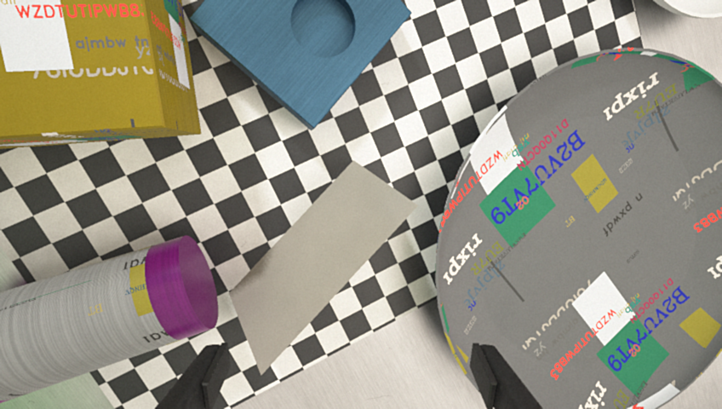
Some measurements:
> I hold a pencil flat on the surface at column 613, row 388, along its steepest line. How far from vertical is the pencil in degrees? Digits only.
66
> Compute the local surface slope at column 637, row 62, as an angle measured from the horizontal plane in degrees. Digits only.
38
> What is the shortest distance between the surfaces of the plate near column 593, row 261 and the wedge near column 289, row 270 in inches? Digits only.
1.1
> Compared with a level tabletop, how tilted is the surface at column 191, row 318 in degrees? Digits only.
22
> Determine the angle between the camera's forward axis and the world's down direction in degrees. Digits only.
15
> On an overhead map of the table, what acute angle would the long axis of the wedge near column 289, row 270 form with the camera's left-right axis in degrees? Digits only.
46
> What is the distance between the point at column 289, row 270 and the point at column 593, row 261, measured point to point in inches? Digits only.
8.3
